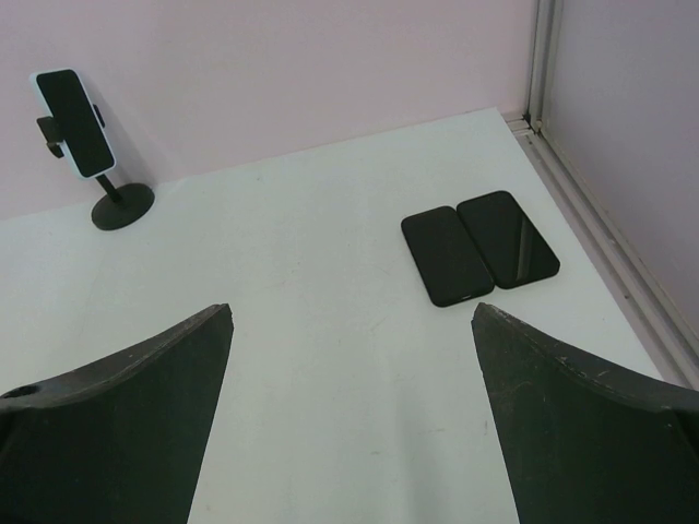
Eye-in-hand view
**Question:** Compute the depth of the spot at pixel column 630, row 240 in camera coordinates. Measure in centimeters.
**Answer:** Looks like 52.2 cm.

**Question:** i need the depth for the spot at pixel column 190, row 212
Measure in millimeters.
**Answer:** I'd estimate 702 mm.

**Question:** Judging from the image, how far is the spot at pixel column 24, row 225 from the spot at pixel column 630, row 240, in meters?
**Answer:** It comes to 0.993 m.

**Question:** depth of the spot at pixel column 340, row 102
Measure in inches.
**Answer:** 27.4 in.

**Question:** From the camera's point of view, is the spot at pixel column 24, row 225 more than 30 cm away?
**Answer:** yes

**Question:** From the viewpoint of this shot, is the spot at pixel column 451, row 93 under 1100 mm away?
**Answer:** yes

